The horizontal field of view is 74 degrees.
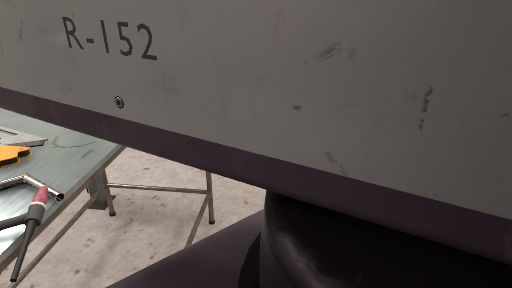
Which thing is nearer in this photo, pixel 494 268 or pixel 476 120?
pixel 476 120

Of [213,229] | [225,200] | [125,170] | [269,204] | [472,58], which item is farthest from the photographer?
[125,170]

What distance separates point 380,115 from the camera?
3.18 inches

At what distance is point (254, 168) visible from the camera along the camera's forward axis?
0.108m

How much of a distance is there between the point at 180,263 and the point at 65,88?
0.097 m

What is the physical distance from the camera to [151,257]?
5.277ft

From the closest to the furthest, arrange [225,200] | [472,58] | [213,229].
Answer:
[472,58], [213,229], [225,200]

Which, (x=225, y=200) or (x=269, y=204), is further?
(x=225, y=200)

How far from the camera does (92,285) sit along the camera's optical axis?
57.57 inches

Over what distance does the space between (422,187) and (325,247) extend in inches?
1.49

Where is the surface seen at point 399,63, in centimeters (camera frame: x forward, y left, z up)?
(7.4, -3.2, 1.8)

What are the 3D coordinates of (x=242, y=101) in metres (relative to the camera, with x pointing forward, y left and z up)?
(0.098, 0.004, 0.012)

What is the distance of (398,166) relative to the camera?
8.4 centimetres

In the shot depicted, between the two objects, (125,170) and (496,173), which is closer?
(496,173)

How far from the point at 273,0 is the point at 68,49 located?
0.286 feet

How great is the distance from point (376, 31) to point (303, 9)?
0.058 ft

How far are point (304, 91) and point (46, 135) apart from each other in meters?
0.829

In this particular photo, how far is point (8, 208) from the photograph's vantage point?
0.524m

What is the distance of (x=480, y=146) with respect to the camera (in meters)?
0.073

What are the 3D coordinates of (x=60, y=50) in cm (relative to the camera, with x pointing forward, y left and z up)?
(13.0, 7.5, 3.6)

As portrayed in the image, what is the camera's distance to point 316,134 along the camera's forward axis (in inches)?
3.59

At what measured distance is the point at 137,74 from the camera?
0.115 m

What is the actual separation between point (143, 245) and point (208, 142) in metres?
1.733
